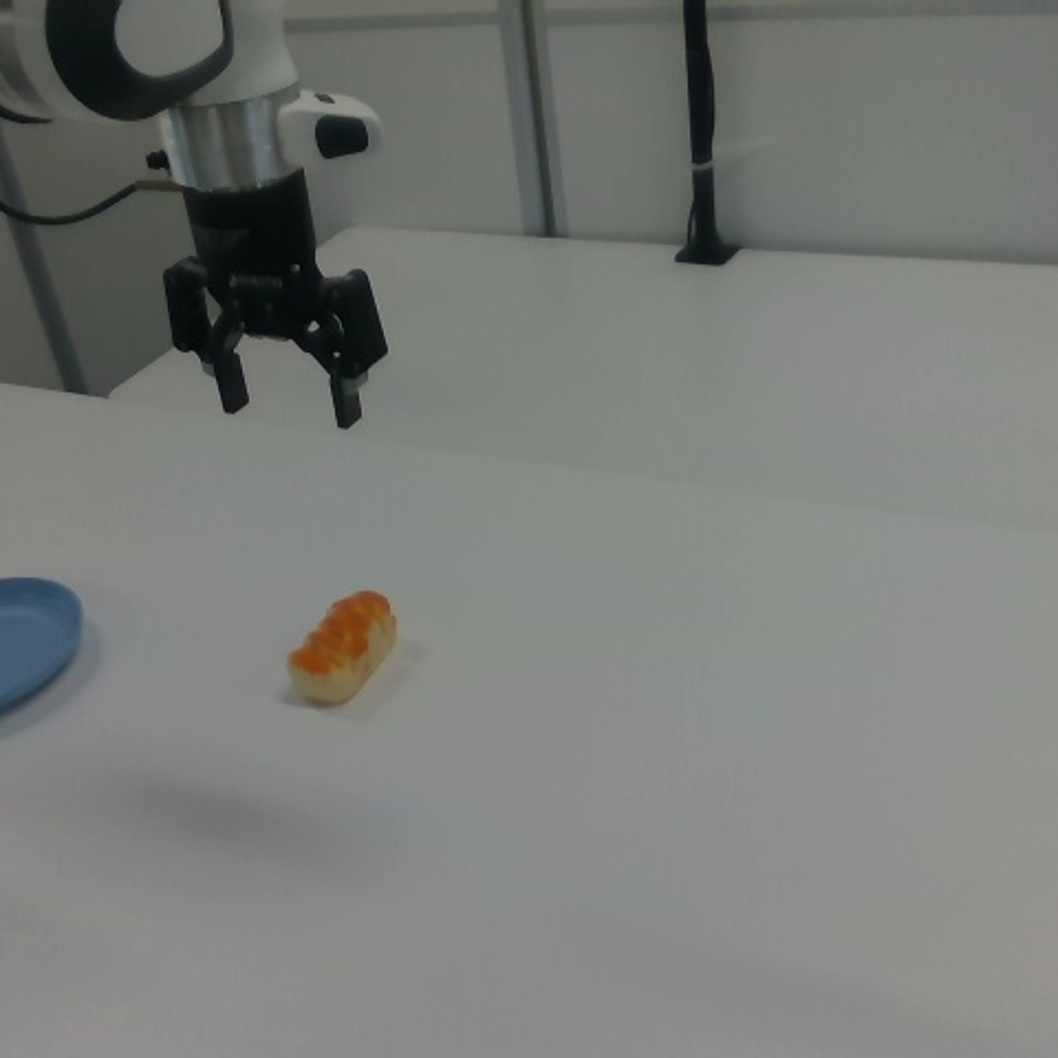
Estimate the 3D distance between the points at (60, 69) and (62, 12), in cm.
2.7
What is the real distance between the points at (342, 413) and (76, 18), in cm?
29.7
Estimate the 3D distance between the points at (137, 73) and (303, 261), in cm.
17.4
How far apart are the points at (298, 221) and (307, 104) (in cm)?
7.1
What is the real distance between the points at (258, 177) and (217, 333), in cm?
12.9
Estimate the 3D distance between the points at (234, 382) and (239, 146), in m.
0.190
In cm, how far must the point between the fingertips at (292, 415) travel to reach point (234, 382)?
4.7
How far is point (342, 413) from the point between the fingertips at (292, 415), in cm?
5.2
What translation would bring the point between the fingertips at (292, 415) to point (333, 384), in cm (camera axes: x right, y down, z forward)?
3.4, -1.6, -4.4
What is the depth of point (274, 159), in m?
0.784
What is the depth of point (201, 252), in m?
0.823
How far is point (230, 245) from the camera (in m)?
0.808
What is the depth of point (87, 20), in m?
0.658
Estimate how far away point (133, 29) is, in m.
0.670
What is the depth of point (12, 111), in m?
0.723
